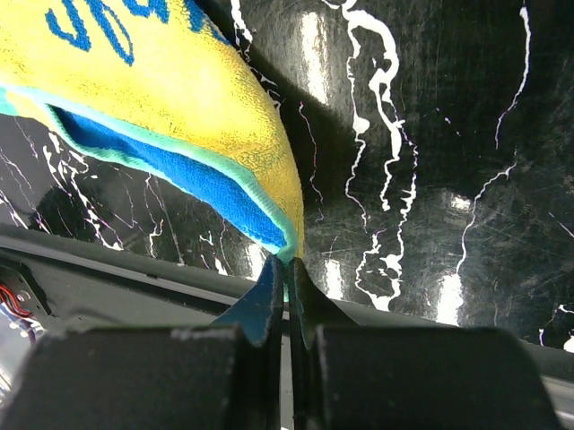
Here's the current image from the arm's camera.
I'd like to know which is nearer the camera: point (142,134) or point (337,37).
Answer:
Point (337,37) is the nearer one.
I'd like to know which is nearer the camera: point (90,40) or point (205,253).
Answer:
Point (90,40) is the nearer one.
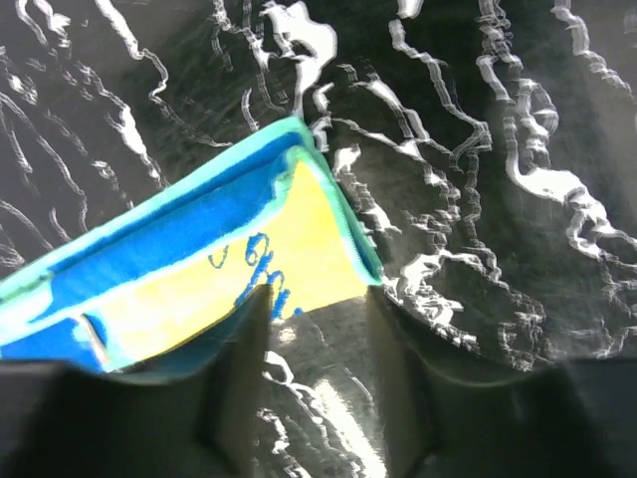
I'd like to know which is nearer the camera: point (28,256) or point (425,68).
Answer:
Point (425,68) is the nearer one.
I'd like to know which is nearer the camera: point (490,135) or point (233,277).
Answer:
Point (490,135) is the nearer one.
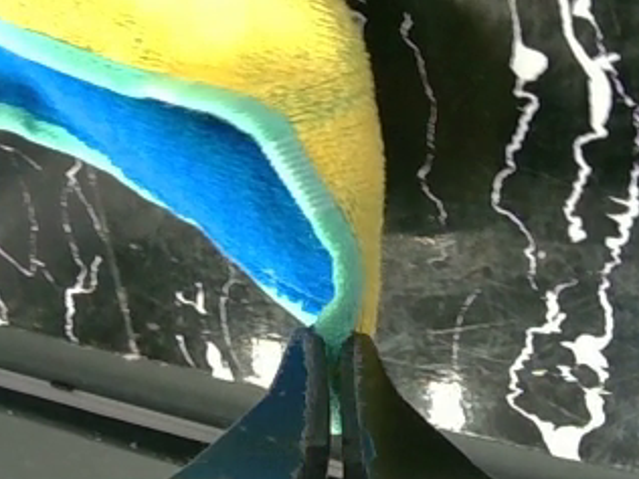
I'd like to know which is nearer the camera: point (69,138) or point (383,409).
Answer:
Point (383,409) is the nearer one.
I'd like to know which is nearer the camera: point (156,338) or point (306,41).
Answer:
Point (306,41) is the nearer one.
